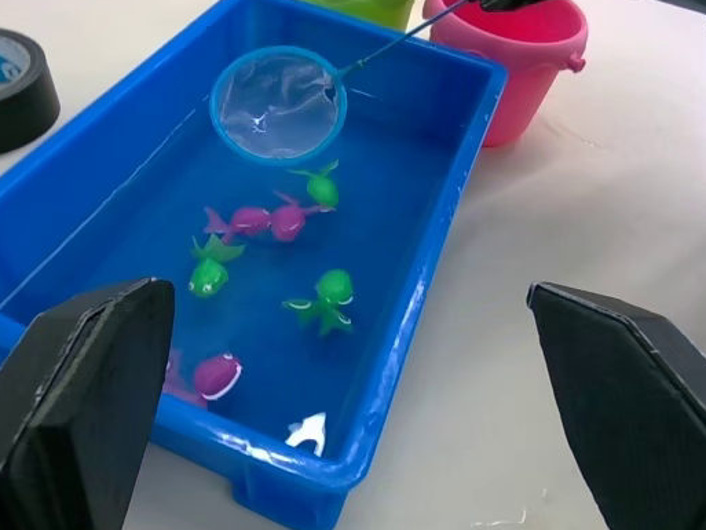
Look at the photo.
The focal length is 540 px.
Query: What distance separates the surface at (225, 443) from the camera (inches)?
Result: ~6.6 in.
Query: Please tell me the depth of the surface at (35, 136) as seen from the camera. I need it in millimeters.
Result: ~352 mm.
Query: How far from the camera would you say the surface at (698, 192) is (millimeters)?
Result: ~434 mm.
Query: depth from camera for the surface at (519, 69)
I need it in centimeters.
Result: ~35.3 cm.
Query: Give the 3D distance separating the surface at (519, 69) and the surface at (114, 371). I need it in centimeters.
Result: ~34.5 cm.
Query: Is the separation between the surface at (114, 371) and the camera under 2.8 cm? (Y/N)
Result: N.
